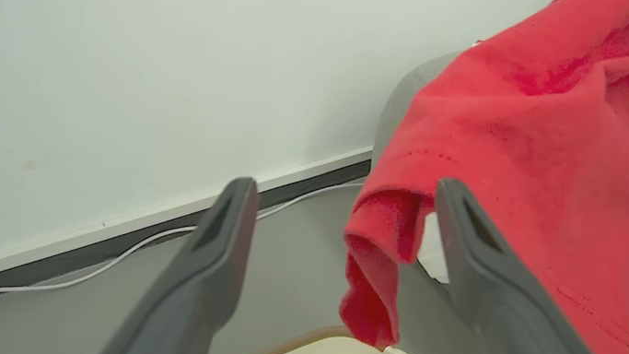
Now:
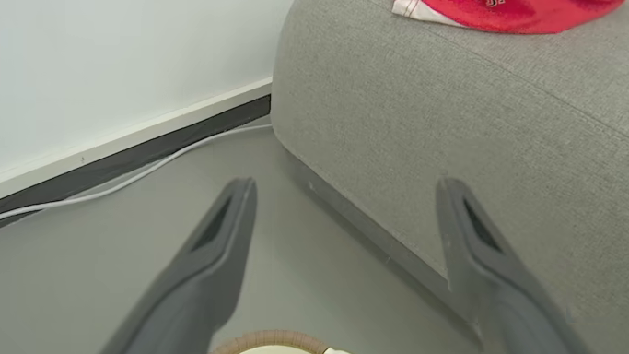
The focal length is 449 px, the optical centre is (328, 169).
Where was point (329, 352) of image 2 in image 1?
[388, 348]
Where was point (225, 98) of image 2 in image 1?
[336, 159]
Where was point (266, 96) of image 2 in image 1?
[367, 160]
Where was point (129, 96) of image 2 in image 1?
[266, 153]
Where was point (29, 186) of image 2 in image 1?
[192, 213]
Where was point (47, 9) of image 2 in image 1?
[222, 93]
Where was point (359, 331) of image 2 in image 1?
out of view
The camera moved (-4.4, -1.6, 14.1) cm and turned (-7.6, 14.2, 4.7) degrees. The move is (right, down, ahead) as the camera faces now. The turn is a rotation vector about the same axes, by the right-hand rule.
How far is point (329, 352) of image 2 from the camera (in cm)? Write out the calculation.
Match in image 1: (388, 348)
Lens distortion: small
Without the rotation = (388, 348) rotated by (7.6, -14.2, -4.7) degrees = (287, 280)
Shift in y = 280 − 352 = -72 px
Pixels from centre = 280 − 169 = 111 px
Depth = (focal length × move down − pixels from centre × move ahead) ÷ shift = (449 × (-1.6) − 111 × 14.1) ÷ (-72) = (-718.4 − 1565.1) ÷ (-72) = -2283.5 ÷ (-72) = 31.7 cm
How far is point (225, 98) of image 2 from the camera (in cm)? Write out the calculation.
Match in image 1: (336, 159)
Lens distortion: small
Without the rotation = (336, 159) rotated by (7.6, -14.2, -4.7) degrees = (219, 102)
Shift in x = 219 − 225 = -6 px, too small to triangulate
Estimated depth ≈ 64.5 cm
